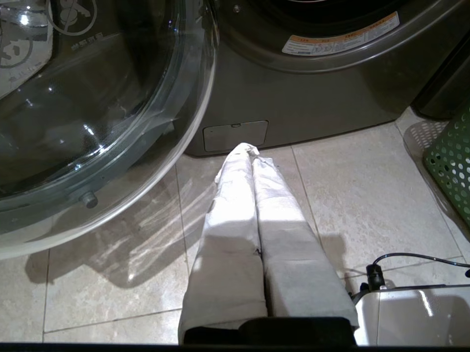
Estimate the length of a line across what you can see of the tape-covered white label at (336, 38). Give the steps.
Real size ≈ 24.0 cm
Edges: (282, 51), (398, 25)
Size in pixels = √((398 - 282)² + (51 - 25)²) = 119 px
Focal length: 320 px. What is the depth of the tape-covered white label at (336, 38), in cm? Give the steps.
Distance from the camera = focal length × real size / size in pixels = 320 × 24.0 / 119 = 64.5 cm
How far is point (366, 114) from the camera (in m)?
0.865
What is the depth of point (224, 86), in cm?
65.3
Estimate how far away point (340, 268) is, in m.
0.769
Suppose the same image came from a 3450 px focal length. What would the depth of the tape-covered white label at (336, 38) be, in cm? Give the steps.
Distance from the camera = focal length × real size / size in pixels = 3450 × 24.0 / 119 = 695.8 cm
